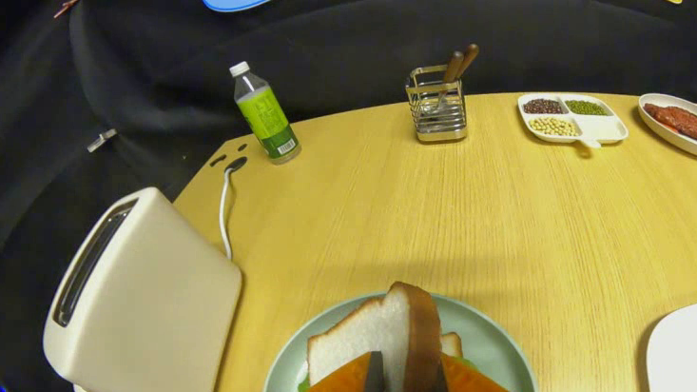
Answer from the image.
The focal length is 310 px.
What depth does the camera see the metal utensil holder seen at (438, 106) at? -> 42.6 centimeters
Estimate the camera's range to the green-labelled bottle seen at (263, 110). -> 50.4 centimeters
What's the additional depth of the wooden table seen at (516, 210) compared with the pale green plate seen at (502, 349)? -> 12.0 centimeters
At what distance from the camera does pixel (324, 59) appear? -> 61.4 centimeters
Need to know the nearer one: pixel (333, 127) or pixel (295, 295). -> pixel (295, 295)
